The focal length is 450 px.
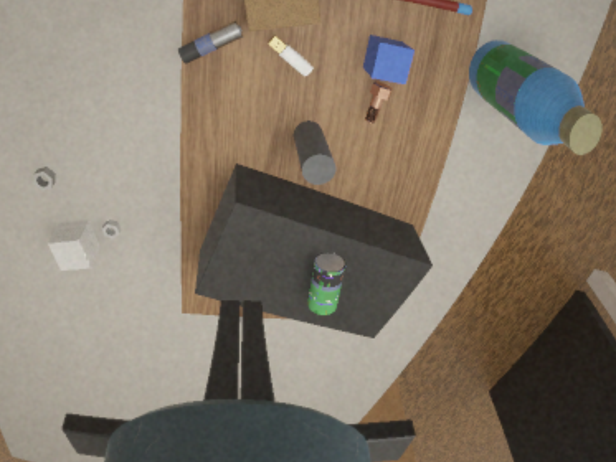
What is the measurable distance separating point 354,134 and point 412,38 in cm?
9.8

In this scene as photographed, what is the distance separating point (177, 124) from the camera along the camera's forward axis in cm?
35.8

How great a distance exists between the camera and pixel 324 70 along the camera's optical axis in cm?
34.6

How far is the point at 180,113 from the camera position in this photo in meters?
0.352

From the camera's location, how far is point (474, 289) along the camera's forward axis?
1.939 m

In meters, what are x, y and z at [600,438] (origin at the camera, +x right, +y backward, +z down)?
(1.422, -1.659, 0.964)

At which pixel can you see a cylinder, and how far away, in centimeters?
(314, 154), 32.2 centimeters

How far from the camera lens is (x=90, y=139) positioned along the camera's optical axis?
353mm

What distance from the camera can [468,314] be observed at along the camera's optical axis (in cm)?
203.9

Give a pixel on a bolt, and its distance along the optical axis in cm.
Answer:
(377,101), 35.5 cm

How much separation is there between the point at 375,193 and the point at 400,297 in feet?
0.334

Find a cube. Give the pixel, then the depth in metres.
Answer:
(388, 60), 0.319 metres

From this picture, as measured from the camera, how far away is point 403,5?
1.052 ft

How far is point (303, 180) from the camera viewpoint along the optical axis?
406 millimetres

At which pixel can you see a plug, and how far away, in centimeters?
(291, 56), 32.5 centimeters

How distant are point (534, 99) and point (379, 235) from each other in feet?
0.594

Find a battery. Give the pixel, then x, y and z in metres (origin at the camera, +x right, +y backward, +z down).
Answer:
(326, 282), at (0.015, -0.362, 0.042)

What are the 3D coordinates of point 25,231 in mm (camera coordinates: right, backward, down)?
(-294, -401, 3)
